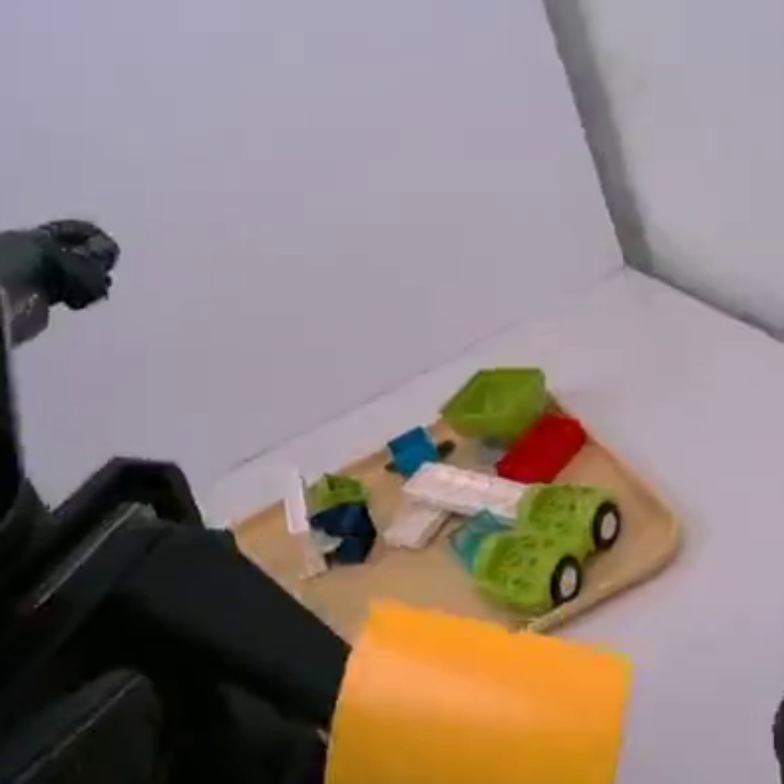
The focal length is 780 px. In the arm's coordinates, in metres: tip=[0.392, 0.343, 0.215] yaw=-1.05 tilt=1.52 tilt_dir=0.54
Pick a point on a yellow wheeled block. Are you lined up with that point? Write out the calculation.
Yellow wheeled block: pixel (474, 731)
Going straight down, the gripper lands at: (471, 709)
Gap right in the image ≈ 0.002 m
Gap up in the image ≈ -0.008 m
Image right, in the arm's axes = (cos(yaw), sin(yaw)) = (cos(-1.05), sin(-1.05)) = (0.498, -0.867)
Image up, in the arm's axes = (-sin(yaw), cos(yaw)) = (0.867, 0.498)
Move = gap right × image right + gap up × image up = 0.002 × (0.498, -0.867) + (-0.008) × (0.867, 0.498) = (-0.006, -0.006) m
Target = tip + move = (0.392, 0.343) + (-0.006, -0.006) = (0.386, 0.337) m
Length of the move = √((-0.006)² + (-0.006)²) = 0.008 m
Lined up (within 0.02 m)? 0.008 < 0.02, so yes
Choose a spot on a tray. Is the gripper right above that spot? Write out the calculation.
Tray: pixel (420, 578)
Going straight down, the gripper lands at: (471, 709)
Gap right in the image ≈ -0.126 m
Gap up in the image ≈ 0.341 m
Image right, in the arm's axes = (cos(yaw), sin(yaw)) = (cos(-1.05), sin(-1.05)) = (0.498, -0.867)
Image up, in the arm's axes = (-sin(yaw), cos(yaw)) = (0.867, 0.498)
Move = gap right × image right + gap up × image up = -0.126 × (0.498, -0.867) + 0.341 × (0.867, 0.498) = (0.233, 0.279) m
Target = tip + move = (0.392, 0.343) + (0.233, 0.279) = (0.625, 0.622) m
Length of the move = √(0.233² + 0.279²) = 0.363 m
Lined up (within 0.02 m)? 0.363 ≥ 0.02, so no
